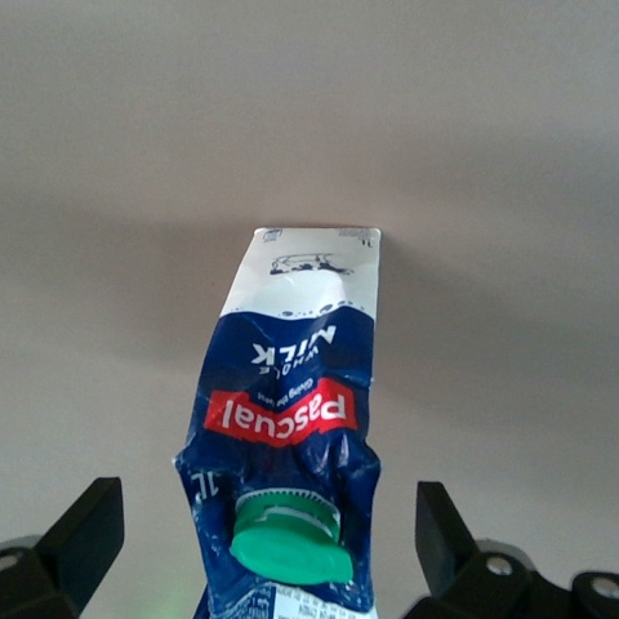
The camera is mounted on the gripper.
**What's the spacing between the jaw tips and the milk near column 292, row 386? In cm, please. Roughly is fine.**
Approximately 4 cm.

